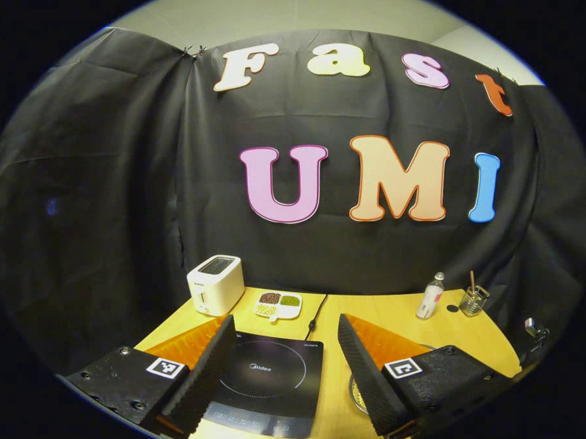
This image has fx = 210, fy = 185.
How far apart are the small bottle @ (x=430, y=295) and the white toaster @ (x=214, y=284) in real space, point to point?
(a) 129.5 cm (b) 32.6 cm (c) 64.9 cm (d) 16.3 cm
c
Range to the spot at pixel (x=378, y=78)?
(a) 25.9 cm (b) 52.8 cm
b
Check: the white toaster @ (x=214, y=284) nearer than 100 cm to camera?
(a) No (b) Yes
b
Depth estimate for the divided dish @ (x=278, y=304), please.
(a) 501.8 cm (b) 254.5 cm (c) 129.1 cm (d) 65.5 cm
d
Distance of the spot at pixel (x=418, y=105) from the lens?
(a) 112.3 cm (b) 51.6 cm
b
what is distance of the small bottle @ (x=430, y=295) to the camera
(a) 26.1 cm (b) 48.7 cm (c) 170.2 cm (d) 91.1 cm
b
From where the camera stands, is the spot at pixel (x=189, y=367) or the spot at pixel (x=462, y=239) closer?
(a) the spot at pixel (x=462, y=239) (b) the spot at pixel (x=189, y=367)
b
